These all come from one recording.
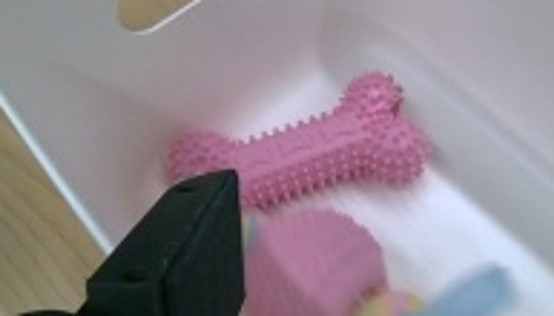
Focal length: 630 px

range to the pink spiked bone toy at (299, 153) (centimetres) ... 28.2
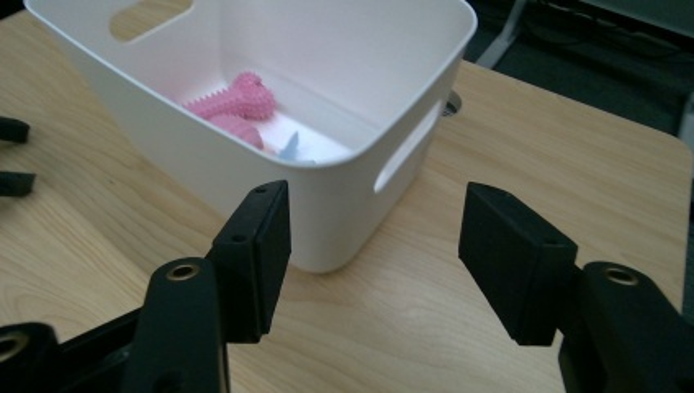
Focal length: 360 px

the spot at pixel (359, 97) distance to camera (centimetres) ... 34.4
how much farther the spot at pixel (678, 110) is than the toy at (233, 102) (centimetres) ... 101.2
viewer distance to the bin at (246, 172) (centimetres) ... 18.1
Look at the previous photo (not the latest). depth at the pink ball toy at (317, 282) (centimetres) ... 23.5
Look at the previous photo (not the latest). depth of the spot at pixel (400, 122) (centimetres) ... 28.2
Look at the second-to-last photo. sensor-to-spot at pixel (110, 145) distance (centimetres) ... 26.7
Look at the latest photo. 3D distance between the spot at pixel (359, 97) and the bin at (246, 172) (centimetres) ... 19.5
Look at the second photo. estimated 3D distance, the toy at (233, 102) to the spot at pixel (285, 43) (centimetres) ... 8.1
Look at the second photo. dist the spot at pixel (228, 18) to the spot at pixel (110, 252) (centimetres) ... 24.7
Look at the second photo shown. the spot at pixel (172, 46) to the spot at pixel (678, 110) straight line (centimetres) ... 177.1
